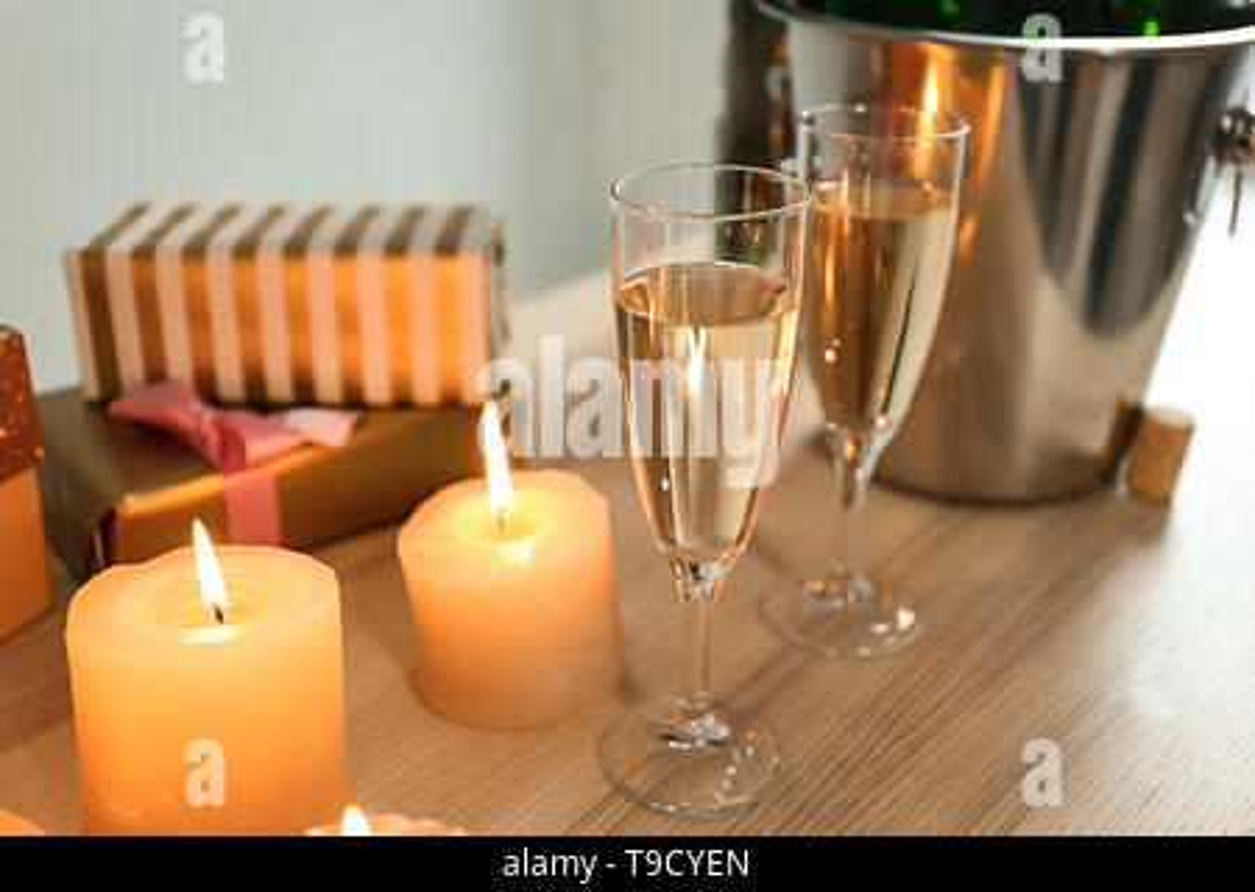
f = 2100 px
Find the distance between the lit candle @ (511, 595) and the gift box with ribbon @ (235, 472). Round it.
14 cm
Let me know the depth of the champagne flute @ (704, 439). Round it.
66 cm
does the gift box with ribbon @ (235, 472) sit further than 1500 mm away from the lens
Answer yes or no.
No
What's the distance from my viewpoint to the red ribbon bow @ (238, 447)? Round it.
80 cm
